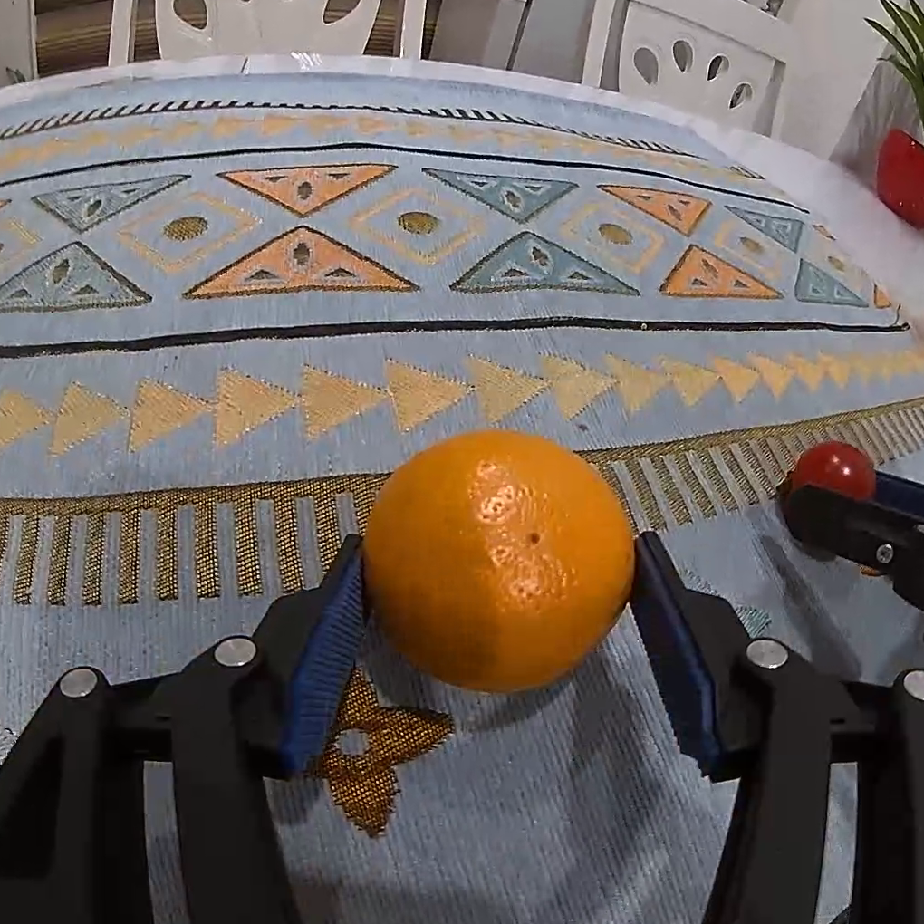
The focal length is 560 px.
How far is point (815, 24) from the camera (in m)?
0.647
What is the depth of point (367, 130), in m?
0.273
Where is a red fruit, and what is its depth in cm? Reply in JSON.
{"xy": [837, 466], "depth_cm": 15.7}
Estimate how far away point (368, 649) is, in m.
0.120
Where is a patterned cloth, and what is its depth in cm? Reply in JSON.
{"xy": [101, 369], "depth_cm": 14.5}
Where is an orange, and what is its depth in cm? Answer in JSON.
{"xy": [499, 544], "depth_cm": 9.6}
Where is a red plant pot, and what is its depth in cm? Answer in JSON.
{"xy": [917, 184], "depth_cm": 57.7}
